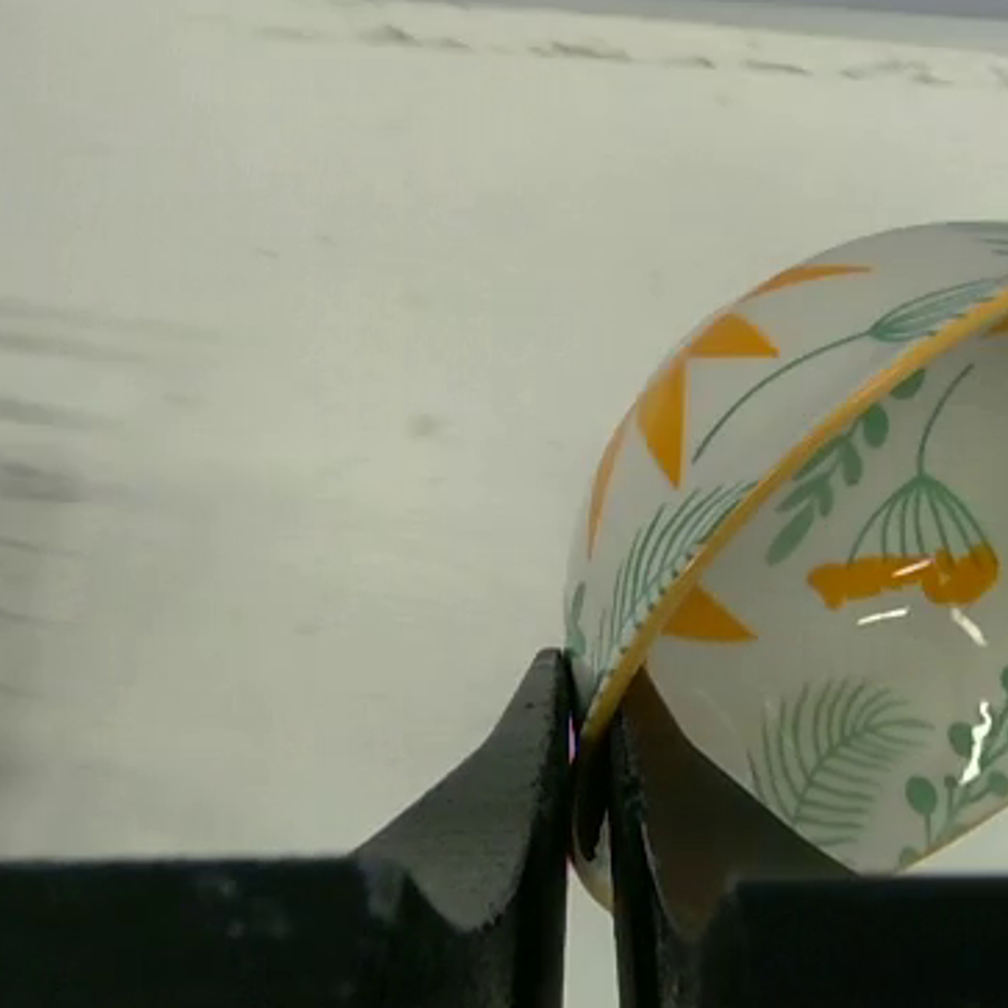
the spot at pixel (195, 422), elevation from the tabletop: 0 mm
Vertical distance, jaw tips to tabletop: 207 mm
